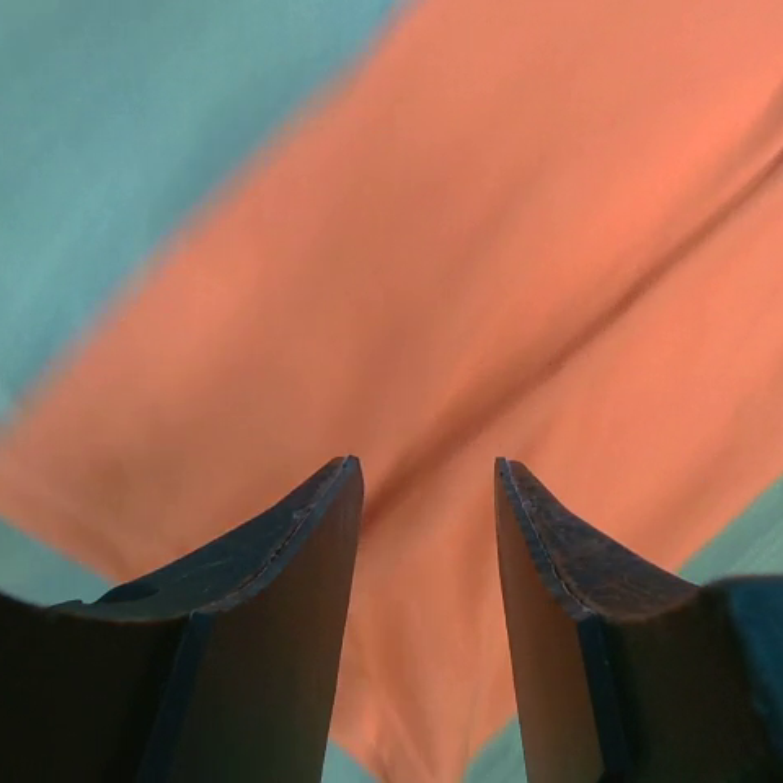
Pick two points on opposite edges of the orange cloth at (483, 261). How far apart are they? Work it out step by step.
Actual size ≈ 20.1 cm
Opposite edges: (326, 103), (733, 514)
Size in pixels = √((733 − 326)² + (514 − 103)²) = 578 px
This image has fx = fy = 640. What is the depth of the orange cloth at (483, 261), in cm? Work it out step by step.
Depth = focal length × actual size ÷ size in pixels = 640 × 20.1 ÷ 578 = 22.3 cm
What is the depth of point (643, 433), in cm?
22.6
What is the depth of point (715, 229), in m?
0.213
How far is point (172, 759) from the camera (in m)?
0.056
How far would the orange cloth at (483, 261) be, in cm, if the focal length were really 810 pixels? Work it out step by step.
Depth = focal length × actual size ÷ size in pixels = 810 × 20.1 ÷ 578 = 28.2 cm
